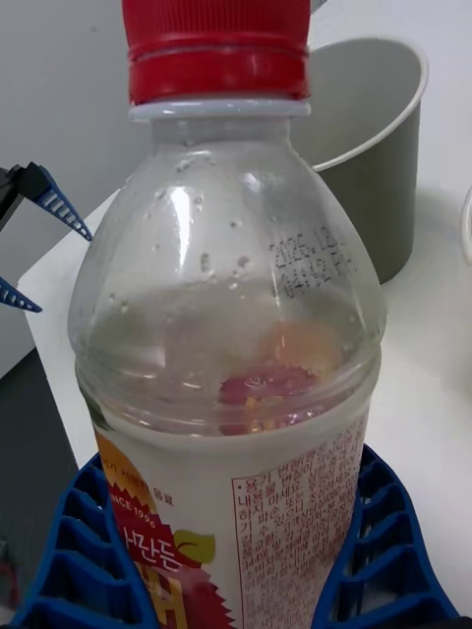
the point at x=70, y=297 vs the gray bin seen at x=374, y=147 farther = the point at x=70, y=297
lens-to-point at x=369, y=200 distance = 0.36 m
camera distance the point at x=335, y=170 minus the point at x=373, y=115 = -0.13 m
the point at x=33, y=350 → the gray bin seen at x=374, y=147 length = 1.97 m
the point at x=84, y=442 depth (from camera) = 0.56 m
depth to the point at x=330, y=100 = 0.46 m
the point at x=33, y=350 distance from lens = 1.91 m
